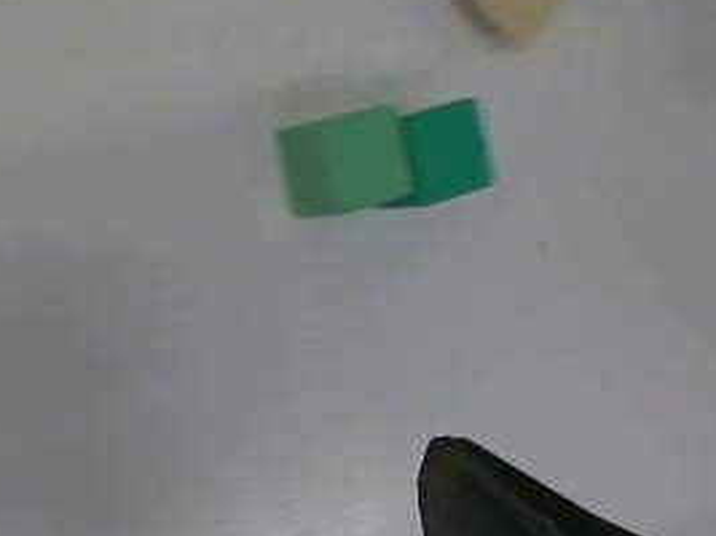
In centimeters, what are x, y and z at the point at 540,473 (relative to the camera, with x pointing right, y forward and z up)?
(6.8, 41.6, -7.9)

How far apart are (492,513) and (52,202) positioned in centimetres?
22.4

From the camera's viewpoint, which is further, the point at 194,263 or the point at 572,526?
the point at 194,263

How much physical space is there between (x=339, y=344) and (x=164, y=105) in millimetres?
101

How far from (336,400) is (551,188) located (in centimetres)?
11.8

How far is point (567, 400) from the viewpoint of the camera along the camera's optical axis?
1.384ft

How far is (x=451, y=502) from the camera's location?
13.5 cm

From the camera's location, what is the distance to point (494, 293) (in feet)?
1.317

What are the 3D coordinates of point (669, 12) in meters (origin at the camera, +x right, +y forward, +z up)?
(0.119, 0.444, 0.099)

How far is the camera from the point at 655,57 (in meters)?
0.441

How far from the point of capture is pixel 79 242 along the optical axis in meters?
0.315

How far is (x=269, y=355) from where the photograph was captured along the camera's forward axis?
0.351 metres

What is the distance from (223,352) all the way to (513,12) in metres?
0.152

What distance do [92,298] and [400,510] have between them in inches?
5.49

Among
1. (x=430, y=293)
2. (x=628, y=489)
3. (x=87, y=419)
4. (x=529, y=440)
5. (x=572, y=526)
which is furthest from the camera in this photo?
(x=628, y=489)

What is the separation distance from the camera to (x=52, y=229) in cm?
31.1

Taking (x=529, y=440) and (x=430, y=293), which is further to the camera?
(x=529, y=440)

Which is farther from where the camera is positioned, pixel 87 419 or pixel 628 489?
pixel 628 489

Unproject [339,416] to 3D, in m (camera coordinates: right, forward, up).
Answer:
(-0.007, 0.367, -0.052)

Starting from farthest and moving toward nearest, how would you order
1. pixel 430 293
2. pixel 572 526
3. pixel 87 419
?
1. pixel 430 293
2. pixel 87 419
3. pixel 572 526

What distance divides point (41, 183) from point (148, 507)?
10.8 cm

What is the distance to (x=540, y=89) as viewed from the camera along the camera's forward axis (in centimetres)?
41.1

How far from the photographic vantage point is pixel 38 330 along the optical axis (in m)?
0.309
